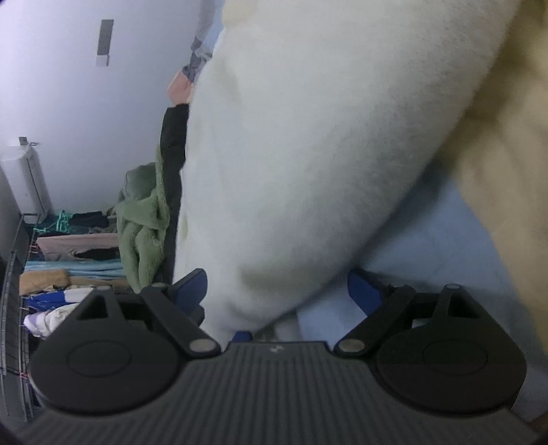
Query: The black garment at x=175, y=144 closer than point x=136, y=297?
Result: no
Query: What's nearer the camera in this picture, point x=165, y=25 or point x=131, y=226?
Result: point x=131, y=226
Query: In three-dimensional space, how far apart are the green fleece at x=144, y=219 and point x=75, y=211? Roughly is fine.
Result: 211 cm
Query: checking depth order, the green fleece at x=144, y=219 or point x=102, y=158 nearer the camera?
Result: the green fleece at x=144, y=219
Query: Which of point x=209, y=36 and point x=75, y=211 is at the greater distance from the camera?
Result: point x=75, y=211
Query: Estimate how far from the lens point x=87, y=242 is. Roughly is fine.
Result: 149 cm
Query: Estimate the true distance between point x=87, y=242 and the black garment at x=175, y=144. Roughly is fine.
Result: 145 cm
